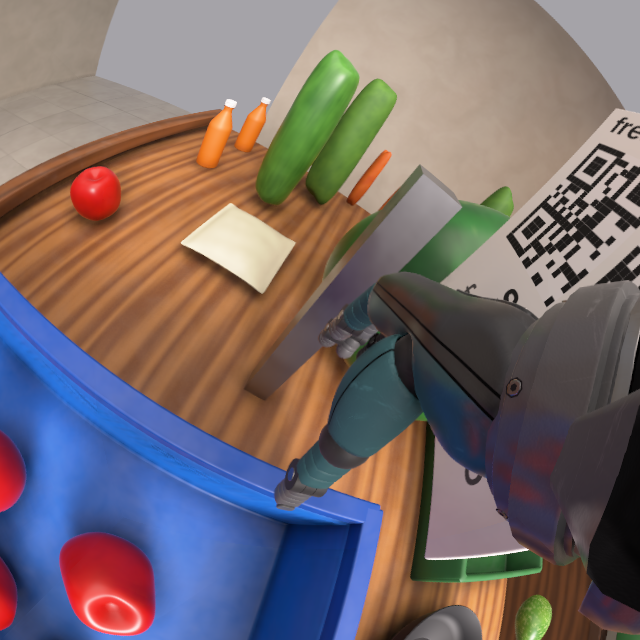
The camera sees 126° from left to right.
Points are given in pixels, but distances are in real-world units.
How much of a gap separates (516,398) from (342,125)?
2.949 ft

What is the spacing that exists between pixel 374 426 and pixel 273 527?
352 millimetres

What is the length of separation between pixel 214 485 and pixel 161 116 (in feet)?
12.191

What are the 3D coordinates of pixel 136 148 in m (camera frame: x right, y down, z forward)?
(-0.552, -0.516, 0.650)

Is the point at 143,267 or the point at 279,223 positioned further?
the point at 279,223

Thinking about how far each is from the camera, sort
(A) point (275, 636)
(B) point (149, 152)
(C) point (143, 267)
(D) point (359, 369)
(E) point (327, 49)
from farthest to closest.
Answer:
(E) point (327, 49) → (B) point (149, 152) → (C) point (143, 267) → (A) point (275, 636) → (D) point (359, 369)

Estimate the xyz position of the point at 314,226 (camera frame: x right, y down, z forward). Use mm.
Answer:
(-17, -286, 861)

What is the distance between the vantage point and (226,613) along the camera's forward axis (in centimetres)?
21.8

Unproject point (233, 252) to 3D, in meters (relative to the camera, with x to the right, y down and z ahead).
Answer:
(-0.173, -0.135, 0.556)

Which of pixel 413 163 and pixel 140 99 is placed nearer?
pixel 413 163

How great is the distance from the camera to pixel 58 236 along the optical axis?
39.2cm

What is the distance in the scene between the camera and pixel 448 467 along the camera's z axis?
17.9 centimetres

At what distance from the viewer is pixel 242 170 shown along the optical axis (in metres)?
0.853

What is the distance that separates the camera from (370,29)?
1.525 m

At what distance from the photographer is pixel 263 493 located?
22.1 centimetres

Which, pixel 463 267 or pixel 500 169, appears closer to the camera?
pixel 463 267

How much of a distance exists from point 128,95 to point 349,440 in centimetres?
449.6

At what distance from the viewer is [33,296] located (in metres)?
0.317

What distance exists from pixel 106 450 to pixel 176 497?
0.107 meters

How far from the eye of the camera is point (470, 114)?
1824mm

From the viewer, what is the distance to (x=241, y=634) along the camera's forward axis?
0.670 ft

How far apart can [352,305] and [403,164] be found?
2.669 m

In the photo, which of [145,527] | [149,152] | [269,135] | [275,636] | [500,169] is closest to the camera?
[275,636]
